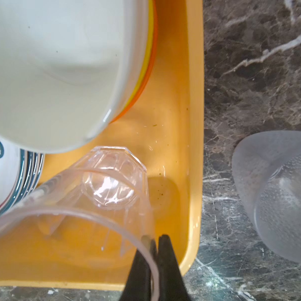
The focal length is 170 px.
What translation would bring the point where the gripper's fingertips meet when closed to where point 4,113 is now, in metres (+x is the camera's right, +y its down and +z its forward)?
(-0.082, -0.069, 0.000)

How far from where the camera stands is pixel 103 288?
0.453ft

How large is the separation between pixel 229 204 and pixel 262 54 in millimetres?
139

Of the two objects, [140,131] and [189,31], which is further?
[140,131]

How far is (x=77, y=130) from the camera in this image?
0.270ft

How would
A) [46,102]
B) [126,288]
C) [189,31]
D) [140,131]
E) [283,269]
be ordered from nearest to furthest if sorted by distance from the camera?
[126,288] → [189,31] → [46,102] → [140,131] → [283,269]

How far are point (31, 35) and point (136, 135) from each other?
10.4cm

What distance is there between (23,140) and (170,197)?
0.446 feet

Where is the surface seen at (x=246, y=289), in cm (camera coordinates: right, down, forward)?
(12.2, 16.6, 21.2)

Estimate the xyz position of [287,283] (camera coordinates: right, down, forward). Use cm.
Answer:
(16.7, 15.1, 20.0)

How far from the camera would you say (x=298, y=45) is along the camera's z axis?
0.135 m

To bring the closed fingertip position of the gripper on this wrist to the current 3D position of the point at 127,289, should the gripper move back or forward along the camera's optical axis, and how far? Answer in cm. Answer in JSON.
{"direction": "back", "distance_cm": 3.4}

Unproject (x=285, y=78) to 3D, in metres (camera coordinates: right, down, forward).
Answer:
(0.119, -0.059, 0.143)

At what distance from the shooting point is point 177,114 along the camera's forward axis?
0.523ft

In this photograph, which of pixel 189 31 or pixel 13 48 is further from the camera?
pixel 13 48

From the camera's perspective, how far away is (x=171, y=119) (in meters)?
0.162

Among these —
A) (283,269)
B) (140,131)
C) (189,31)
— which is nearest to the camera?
(189,31)

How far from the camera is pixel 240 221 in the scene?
187mm

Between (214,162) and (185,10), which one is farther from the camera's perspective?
(214,162)

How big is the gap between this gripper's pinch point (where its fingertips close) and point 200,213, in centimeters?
3.5

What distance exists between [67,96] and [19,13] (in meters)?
0.051

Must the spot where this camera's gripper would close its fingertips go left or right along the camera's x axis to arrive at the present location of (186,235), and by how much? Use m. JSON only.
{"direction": "right", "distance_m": 0.024}

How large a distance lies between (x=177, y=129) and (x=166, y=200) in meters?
0.073

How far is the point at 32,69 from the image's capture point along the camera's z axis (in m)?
0.109

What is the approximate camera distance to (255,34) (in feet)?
0.452

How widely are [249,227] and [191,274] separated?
0.095 metres

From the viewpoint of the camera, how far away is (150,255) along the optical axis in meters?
0.078
